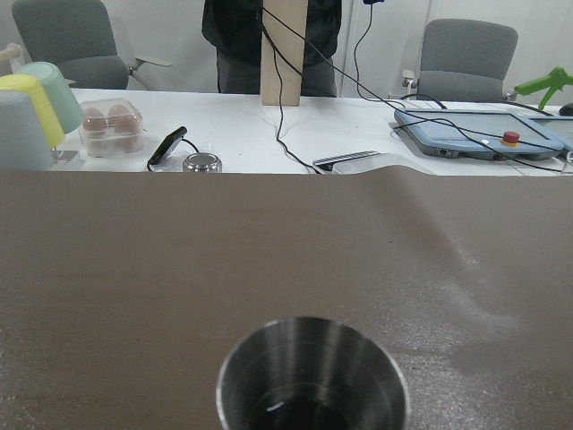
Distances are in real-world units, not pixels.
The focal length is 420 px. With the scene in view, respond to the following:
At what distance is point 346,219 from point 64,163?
494 millimetres

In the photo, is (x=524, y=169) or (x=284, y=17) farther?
(x=284, y=17)

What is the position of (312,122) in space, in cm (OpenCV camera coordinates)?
(5.7, -21.7, 95.1)

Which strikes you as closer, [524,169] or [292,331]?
[292,331]

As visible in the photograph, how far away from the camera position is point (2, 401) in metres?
0.21

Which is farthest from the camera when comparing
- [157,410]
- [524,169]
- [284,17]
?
[284,17]

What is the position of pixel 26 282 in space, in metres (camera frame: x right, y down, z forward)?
(-0.184, 0.046, 0.292)

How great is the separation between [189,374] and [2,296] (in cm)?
14.7

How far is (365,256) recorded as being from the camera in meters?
0.35

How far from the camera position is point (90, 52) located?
6.001 feet

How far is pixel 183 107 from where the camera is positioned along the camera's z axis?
3.196 ft

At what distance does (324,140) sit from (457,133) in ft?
0.90

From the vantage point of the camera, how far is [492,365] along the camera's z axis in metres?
0.26

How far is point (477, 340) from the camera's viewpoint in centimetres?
27.6

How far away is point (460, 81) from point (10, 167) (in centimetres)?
213.8

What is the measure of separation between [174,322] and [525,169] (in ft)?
2.52

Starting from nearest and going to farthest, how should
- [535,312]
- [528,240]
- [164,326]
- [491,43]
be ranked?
[164,326]
[535,312]
[528,240]
[491,43]

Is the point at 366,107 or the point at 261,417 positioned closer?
the point at 261,417

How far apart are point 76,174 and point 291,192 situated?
224 mm

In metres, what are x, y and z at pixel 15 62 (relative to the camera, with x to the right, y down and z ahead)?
(-0.387, -0.221, 0.590)

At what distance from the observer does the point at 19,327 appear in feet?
0.85

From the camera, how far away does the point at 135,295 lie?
29.0 centimetres

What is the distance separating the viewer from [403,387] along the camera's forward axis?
0.11m
